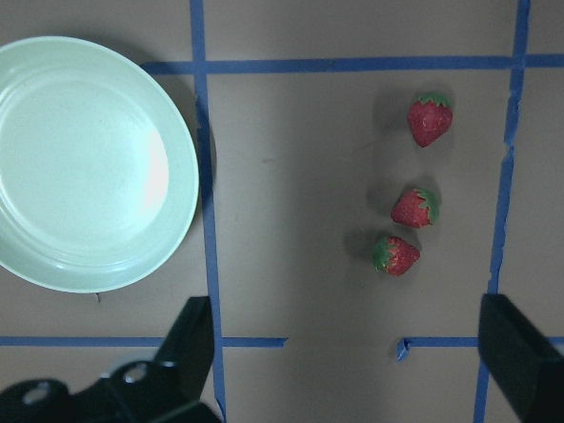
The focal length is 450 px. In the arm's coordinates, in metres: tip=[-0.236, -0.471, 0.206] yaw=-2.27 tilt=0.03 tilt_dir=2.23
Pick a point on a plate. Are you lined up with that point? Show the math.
Plate: pixel (86, 166)
Spot straight below the gripper: (333, 191)
Gap right in the picture ≈ -0.195 m
Gap up in the picture ≈ 0.024 m
Picture right, in the arm's axes = (cos(yaw), sin(yaw)) = (cos(-2.27), sin(-2.27)) = (-0.644, -0.765)
Picture up, in the arm's axes = (-sin(yaw), cos(yaw)) = (0.765, -0.644)
Move = gap right * picture right + gap up * picture up = -0.195 * (-0.644, -0.765) + 0.024 * (0.765, -0.644) = (0.144, 0.134) m
Target = tip + move = (-0.236, -0.471) + (0.144, 0.134) = (-0.092, -0.337) m
Distance to move = sqrt(0.144^2 + 0.134^2) = 0.197 m
Lined up (within 0.02 m)? 0.197 >= 0.02, so no
